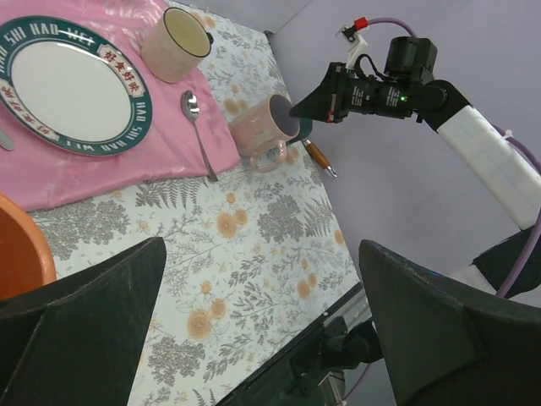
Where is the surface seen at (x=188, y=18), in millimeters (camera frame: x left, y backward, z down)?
(125, -540, -308)

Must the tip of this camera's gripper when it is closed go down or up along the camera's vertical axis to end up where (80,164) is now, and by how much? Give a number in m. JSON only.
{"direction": "up", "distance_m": 0.071}

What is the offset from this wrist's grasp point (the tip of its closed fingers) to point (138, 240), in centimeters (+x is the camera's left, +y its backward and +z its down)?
(17.0, -30.2, 2.9)

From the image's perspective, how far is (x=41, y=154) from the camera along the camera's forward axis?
0.391 meters

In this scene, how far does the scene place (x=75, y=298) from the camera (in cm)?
8.1

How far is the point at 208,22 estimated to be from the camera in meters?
0.725

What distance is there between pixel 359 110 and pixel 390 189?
1.013 ft

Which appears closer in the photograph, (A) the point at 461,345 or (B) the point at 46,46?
(A) the point at 461,345

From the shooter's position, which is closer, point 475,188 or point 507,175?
point 507,175

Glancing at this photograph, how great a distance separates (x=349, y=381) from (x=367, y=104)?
553mm

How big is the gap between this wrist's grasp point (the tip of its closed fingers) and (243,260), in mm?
439

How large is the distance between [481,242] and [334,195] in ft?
1.157

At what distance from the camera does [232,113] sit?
2.247 feet

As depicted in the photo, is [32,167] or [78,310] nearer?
[78,310]

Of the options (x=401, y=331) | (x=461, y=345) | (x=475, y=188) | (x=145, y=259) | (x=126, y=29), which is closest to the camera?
(x=461, y=345)

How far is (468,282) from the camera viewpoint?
45.6 cm

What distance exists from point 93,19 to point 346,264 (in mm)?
709

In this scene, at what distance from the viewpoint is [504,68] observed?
0.638m

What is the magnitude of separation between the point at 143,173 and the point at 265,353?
13.65 inches

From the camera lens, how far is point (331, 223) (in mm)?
832

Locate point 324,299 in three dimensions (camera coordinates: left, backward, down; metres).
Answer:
(-0.130, -0.712, 0.201)

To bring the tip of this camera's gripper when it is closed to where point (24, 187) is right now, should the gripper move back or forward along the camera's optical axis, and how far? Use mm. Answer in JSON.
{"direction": "forward", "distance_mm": 214}

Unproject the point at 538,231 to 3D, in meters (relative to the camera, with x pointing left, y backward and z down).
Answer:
(-0.333, -0.397, 0.031)

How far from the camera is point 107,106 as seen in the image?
46.9 centimetres

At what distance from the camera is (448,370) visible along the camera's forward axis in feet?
0.253

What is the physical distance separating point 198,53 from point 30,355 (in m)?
0.543

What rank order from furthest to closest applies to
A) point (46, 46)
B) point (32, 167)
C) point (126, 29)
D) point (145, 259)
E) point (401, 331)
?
point (126, 29), point (46, 46), point (32, 167), point (145, 259), point (401, 331)
